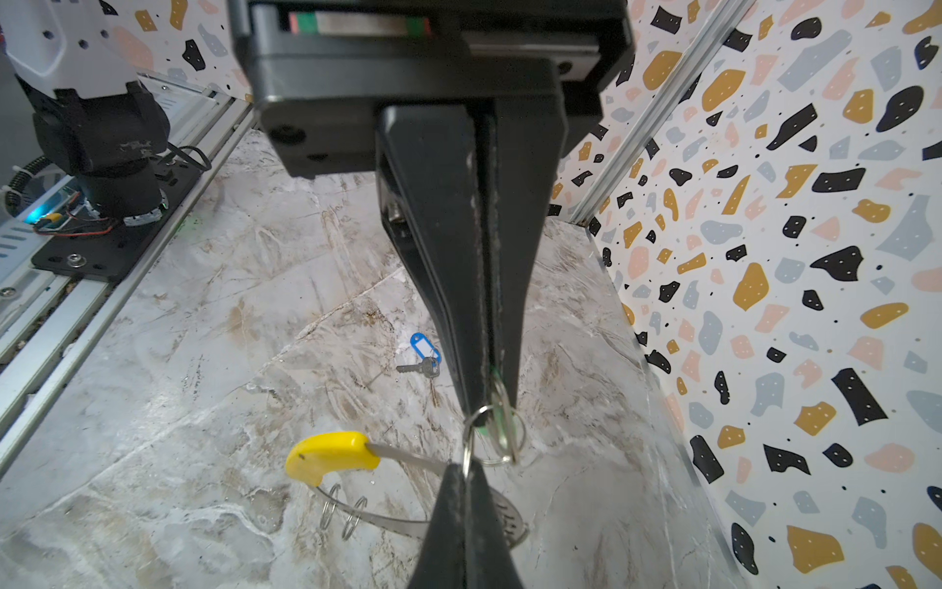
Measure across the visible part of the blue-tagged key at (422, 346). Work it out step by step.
Real size ≈ 4.5 cm
Edges: (413, 335), (436, 362)
Size in the image = sqrt((436 - 413)^2 + (362 - 335)^2) = 35 px
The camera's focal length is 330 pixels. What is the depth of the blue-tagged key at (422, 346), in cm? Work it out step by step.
Distance = focal length * real size / size in the image = 330 * 4.5 / 35 = 42.4 cm
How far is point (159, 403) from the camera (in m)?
0.300
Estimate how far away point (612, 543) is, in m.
0.371
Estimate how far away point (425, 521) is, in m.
0.319
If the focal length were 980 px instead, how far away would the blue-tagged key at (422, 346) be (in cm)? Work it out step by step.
Distance = focal length * real size / size in the image = 980 * 4.5 / 35 = 126.0 cm
